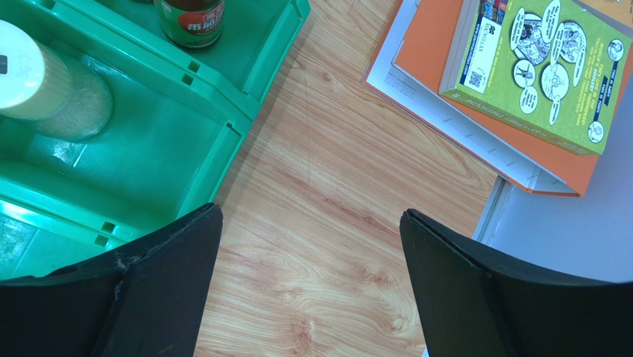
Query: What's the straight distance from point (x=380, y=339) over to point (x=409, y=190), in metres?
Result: 0.175 m
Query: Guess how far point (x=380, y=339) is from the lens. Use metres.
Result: 0.367 m
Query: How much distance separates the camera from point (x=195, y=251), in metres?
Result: 0.116 m
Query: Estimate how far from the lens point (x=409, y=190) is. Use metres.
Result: 0.373 m
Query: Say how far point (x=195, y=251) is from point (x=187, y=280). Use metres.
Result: 0.011 m
